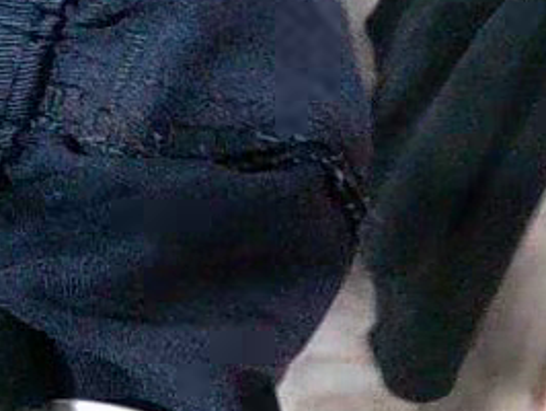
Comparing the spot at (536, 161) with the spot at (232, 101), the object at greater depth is the spot at (536, 161).
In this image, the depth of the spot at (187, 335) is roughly 4.0 in.
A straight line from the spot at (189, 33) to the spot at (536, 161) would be 17.0 in long.
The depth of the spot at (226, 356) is 4.1 in.
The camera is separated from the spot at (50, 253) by 3.9 in.
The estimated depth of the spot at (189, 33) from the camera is 4.2 in.
